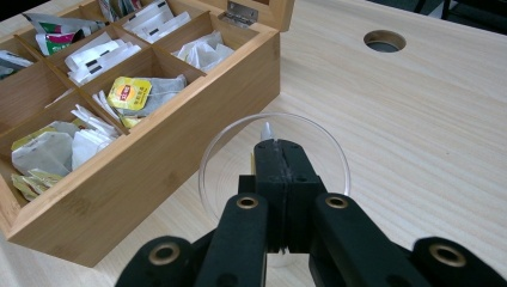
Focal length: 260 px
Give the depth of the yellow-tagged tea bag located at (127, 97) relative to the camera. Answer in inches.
8.2 inches.
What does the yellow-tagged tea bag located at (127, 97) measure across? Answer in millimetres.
32 millimetres.
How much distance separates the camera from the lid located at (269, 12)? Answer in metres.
0.226 metres.
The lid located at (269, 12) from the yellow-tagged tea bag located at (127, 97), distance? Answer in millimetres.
140 millimetres.
